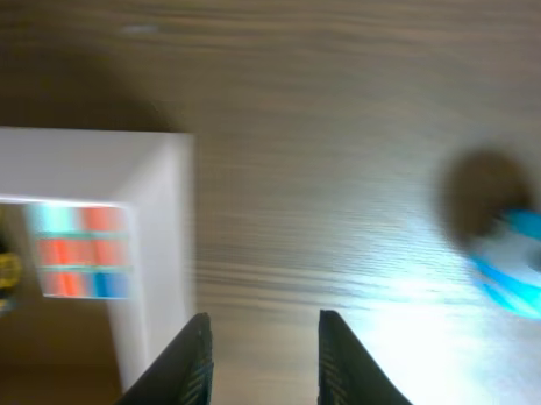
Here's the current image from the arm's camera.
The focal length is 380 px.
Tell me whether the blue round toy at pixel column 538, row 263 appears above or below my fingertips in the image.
Above.

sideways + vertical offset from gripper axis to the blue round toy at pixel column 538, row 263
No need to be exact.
14 cm to the right, then 4 cm down.

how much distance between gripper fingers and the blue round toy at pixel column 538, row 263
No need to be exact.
17 cm.

